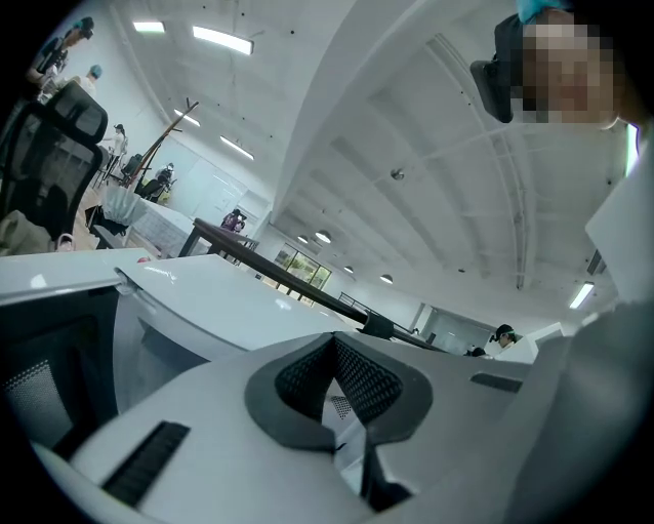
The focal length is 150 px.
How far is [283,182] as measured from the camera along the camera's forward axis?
2.476 metres

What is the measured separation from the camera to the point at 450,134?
1396 mm

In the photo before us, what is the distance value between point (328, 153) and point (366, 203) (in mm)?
1579

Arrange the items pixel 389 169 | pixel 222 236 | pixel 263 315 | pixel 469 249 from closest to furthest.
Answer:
pixel 263 315
pixel 222 236
pixel 389 169
pixel 469 249

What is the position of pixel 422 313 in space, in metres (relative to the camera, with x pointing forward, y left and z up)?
(5.283, -3.699, -2.001)

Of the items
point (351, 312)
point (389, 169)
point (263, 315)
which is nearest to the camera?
point (263, 315)

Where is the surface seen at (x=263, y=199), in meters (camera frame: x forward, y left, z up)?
(4.510, 1.999, 1.978)

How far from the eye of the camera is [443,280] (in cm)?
450.0

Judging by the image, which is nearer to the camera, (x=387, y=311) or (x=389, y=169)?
(x=389, y=169)

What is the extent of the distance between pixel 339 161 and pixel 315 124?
2.248 metres

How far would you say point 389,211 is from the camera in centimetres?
366.6

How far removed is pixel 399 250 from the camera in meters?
5.035

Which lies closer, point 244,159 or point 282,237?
point 244,159

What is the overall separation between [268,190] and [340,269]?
423.7cm

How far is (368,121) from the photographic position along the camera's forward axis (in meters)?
1.916

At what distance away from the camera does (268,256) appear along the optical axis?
5796mm

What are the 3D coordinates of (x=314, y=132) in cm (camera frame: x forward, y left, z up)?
(117.3, 12.1, 118.8)

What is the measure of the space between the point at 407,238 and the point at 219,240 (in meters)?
4.583

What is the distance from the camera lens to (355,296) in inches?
247.43

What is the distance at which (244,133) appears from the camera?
3.145 meters

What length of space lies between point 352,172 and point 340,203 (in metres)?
1.269

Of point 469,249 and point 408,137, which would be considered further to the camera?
point 469,249

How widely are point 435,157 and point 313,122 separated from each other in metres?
2.046
